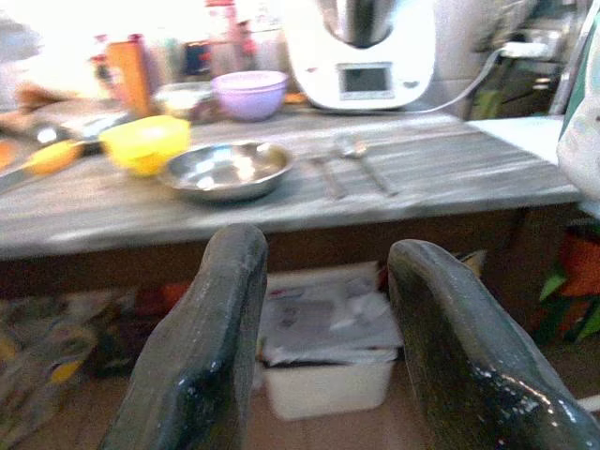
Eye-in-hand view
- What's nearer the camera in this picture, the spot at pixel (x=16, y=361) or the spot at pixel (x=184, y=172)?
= spot at pixel (x=184, y=172)
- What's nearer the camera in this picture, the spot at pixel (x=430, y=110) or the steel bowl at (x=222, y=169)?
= steel bowl at (x=222, y=169)
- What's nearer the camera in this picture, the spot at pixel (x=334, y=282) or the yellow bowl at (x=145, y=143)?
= yellow bowl at (x=145, y=143)
